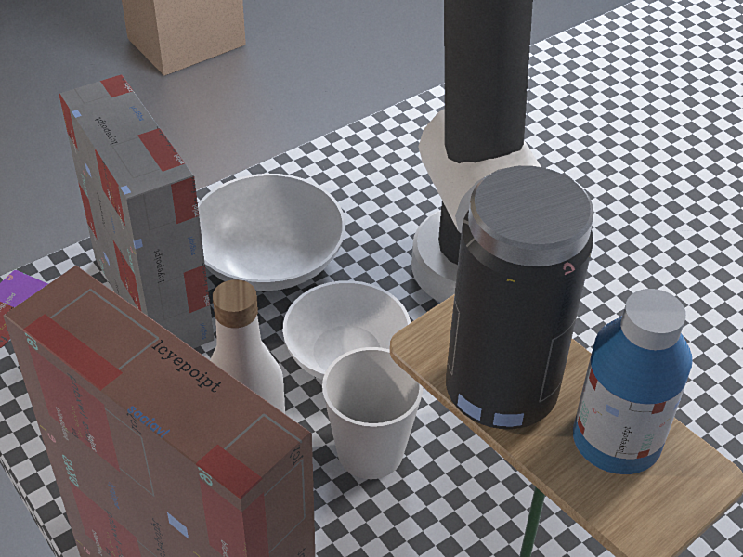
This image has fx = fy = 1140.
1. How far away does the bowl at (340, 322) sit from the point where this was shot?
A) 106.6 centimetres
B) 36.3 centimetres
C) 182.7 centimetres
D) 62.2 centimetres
A
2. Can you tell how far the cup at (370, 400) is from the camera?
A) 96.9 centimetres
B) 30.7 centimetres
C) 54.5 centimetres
A
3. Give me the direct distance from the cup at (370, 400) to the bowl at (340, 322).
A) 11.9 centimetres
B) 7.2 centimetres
A
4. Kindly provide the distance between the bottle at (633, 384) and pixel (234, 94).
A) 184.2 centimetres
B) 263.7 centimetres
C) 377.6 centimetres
A
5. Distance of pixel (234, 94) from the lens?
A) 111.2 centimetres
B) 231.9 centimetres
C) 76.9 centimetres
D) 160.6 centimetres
B
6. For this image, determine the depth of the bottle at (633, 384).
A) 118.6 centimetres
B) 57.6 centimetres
B
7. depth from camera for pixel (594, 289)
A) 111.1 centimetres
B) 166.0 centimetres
A
